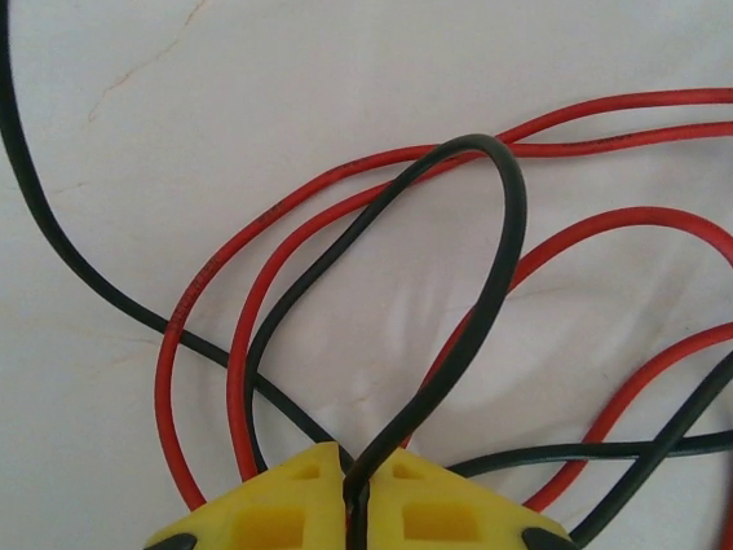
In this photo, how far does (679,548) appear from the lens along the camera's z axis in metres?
0.099

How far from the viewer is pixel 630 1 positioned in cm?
13.3

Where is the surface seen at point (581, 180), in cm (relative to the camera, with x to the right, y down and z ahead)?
(5.0, -2.2, 12.1)

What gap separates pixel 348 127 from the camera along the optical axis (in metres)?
0.129

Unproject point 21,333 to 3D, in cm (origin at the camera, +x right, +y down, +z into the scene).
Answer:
(-8.4, 1.4, 12.1)

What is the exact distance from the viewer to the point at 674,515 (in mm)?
100

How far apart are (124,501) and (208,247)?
6.0 cm

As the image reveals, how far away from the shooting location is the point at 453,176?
0.405 ft

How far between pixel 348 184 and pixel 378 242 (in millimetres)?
17

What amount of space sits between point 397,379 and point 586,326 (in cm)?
4.3

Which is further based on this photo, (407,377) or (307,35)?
(307,35)

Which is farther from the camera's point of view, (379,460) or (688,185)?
(688,185)

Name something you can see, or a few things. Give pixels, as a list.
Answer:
- black strand (486, 289)

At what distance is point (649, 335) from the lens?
0.110m

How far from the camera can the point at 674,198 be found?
11.8cm

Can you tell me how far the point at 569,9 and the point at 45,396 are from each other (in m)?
0.162

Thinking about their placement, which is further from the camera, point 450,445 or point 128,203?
point 128,203

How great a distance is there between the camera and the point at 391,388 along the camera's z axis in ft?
0.364
